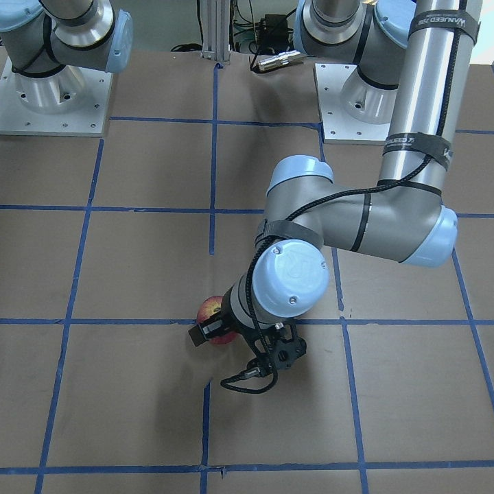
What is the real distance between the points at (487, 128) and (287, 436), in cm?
84.9
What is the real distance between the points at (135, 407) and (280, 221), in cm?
43.2
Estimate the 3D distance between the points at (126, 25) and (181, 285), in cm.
51.5
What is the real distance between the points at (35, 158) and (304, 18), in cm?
62.6
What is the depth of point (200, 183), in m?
1.001
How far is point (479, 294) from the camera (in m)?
0.905
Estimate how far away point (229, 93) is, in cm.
114.6
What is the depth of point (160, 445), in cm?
74.5
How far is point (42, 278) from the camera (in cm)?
88.2
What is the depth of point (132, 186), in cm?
99.5
